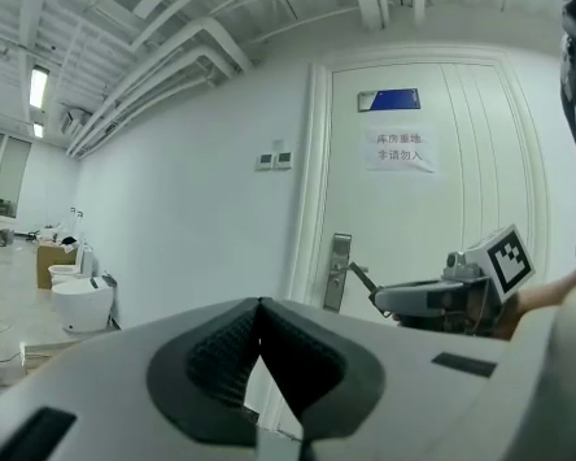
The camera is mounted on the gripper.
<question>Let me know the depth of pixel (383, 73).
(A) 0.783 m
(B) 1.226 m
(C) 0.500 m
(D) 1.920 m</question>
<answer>A</answer>
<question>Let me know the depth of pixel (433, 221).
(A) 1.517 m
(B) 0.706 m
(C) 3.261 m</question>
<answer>B</answer>
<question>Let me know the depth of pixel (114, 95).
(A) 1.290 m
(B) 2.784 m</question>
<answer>A</answer>
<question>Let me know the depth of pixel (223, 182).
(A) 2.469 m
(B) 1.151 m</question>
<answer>B</answer>
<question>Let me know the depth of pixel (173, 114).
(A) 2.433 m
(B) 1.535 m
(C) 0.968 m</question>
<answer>B</answer>
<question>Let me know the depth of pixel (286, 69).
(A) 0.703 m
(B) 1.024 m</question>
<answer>B</answer>
